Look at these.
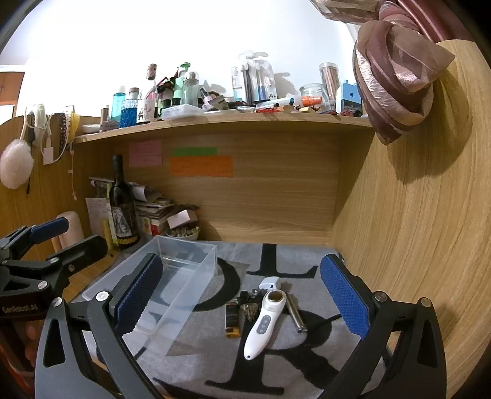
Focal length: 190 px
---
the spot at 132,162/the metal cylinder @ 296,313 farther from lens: the spot at 132,162
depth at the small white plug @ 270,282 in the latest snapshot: 13.8 in
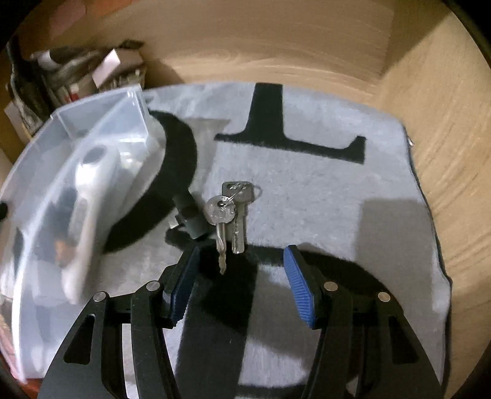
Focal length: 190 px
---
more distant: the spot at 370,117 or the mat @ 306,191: the spot at 370,117
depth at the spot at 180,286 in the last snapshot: 3.1 in
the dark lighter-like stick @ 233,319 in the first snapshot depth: 11.2 in
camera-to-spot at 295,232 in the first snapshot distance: 22.8 in
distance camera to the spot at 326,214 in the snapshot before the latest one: 21.6 in
